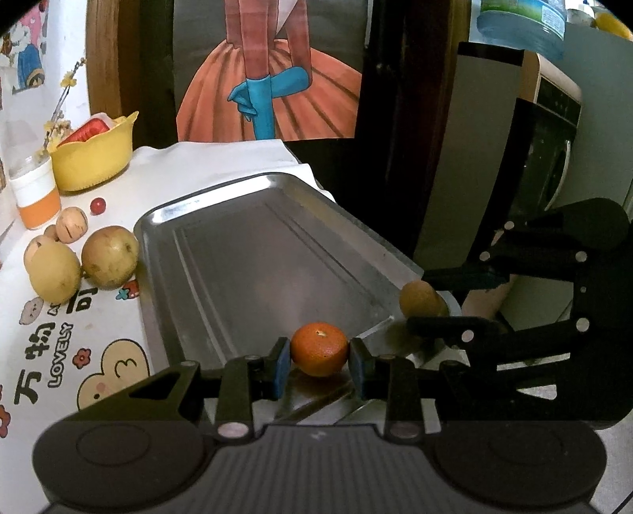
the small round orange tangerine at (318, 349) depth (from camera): 153 mm
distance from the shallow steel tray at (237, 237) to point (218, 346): 127 mm
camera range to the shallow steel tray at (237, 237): 276 mm
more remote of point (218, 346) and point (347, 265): Point (347, 265)
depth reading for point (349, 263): 248 mm
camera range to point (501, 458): 41 mm
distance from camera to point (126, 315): 194 mm
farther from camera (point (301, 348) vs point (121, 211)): Point (121, 211)
